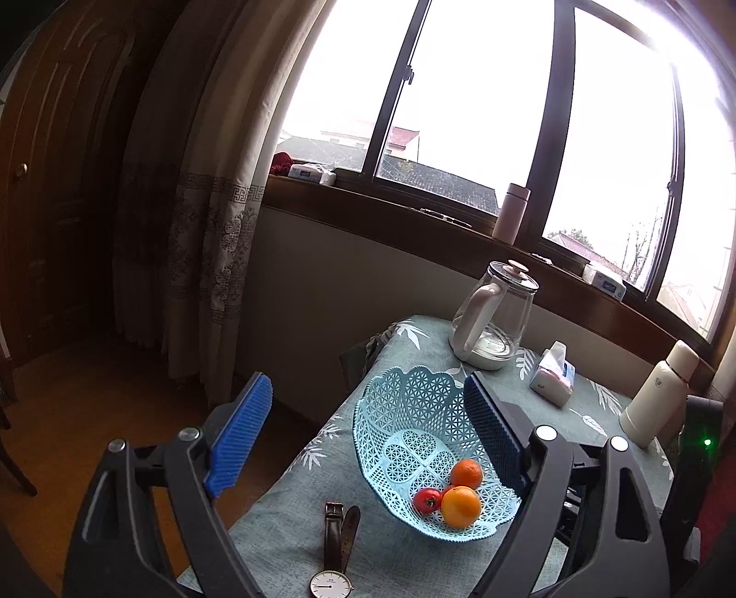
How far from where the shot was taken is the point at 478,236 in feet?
2.207

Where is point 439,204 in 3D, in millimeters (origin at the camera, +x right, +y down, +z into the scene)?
(226, -294, 804)

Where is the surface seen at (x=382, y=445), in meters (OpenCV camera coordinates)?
(0.019, 0.158, 0.283)

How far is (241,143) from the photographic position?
685mm

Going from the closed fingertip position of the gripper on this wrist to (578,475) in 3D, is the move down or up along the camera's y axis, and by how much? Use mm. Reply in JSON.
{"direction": "down", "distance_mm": 18}

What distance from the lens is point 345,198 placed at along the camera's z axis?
2.530 ft

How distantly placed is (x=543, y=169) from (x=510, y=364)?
59.7 centimetres

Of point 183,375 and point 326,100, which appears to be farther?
point 183,375

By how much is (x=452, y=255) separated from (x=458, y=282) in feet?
0.237

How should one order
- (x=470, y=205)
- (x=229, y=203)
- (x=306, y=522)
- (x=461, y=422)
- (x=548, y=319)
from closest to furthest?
(x=306, y=522)
(x=461, y=422)
(x=548, y=319)
(x=229, y=203)
(x=470, y=205)

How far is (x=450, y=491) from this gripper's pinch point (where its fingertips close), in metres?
0.179

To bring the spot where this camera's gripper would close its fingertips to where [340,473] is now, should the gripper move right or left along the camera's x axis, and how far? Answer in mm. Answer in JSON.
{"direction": "left", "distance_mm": 24}

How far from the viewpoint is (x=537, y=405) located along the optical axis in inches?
16.82

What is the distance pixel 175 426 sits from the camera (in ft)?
2.775

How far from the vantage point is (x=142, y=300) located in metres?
1.021

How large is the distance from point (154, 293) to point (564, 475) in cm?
143.3

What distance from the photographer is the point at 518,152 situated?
2.297 feet

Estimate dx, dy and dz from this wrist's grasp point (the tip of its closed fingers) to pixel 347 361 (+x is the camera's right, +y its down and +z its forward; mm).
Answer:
(-50, 134, 654)

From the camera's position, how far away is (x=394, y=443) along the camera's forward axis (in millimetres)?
290

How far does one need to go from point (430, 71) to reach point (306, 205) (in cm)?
63.7

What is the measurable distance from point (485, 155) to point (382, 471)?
87.2 centimetres

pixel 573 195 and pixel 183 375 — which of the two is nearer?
pixel 573 195

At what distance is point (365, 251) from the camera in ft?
2.592

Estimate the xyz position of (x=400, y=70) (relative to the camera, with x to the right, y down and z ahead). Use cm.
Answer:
(11.6, -76.5, 70.1)

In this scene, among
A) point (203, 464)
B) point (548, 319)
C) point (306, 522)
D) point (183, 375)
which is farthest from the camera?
point (183, 375)

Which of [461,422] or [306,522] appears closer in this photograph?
[306,522]

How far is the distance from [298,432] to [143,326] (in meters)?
0.906
